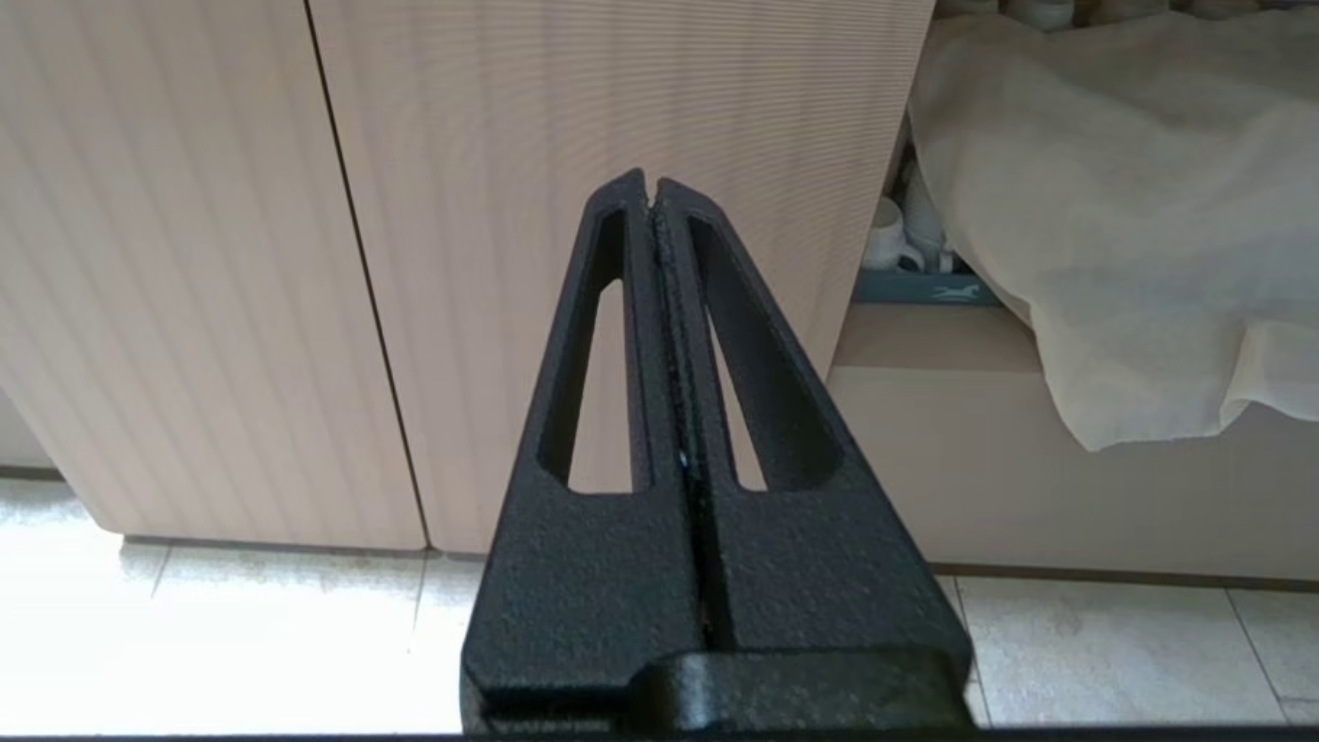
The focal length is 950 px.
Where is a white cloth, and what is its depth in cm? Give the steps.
Location: (1215, 180)
Endpoints: (1203, 22), (1209, 433)
Apparent span = sqrt((1209 - 1203)**2 + (433 - 22)**2) = 411 px
Real span ~ 38.8 cm
Distance = focal length * real span / apparent span = 950 * 38.8 / 411 = 89.7 cm
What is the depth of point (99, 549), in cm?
119.7
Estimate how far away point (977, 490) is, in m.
1.01
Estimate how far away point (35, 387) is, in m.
0.97
